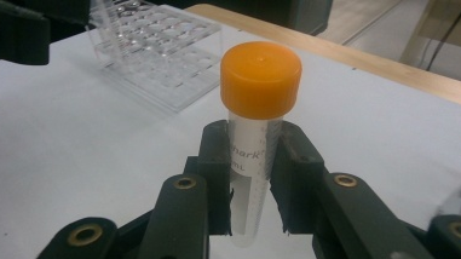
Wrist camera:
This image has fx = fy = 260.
Can you estimate how wide the orange cap at pixel column 260, row 65 actually is? Roughly is fine.
Looks like 2 centimeters.
The orange cap at pixel column 260, row 65 — depth? Roughly is fine.
6 centimeters.
